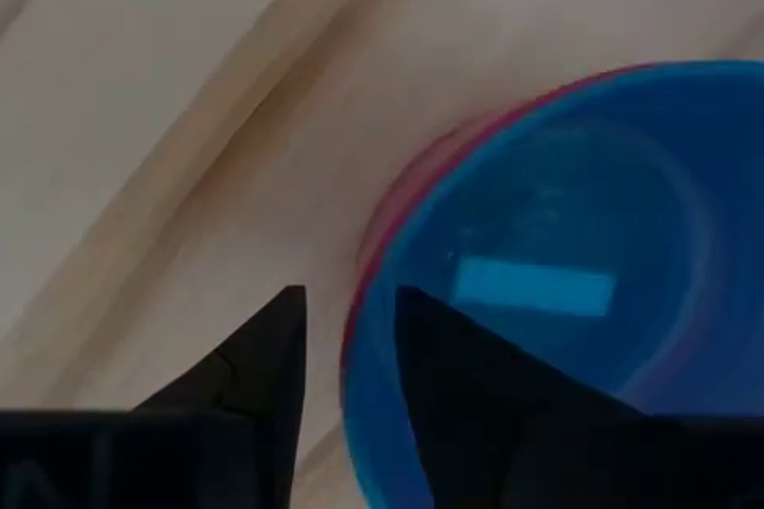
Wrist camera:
**left or right for the blue bowl at pixel (x=610, y=233)**
right

**Estimate depth: the blue bowl at pixel (x=610, y=233). (in centimetres) A rough figure will do.**
14

